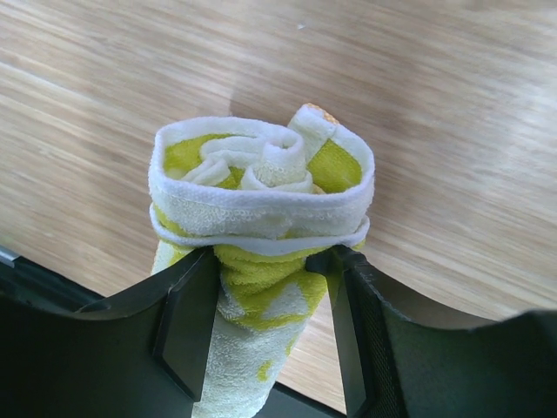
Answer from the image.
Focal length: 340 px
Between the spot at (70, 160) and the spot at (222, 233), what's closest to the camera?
The spot at (222, 233).
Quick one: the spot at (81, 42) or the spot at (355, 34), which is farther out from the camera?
The spot at (81, 42).
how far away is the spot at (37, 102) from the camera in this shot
0.168 m.
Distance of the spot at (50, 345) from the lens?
0.045 m.
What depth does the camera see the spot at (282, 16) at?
0.115 m.
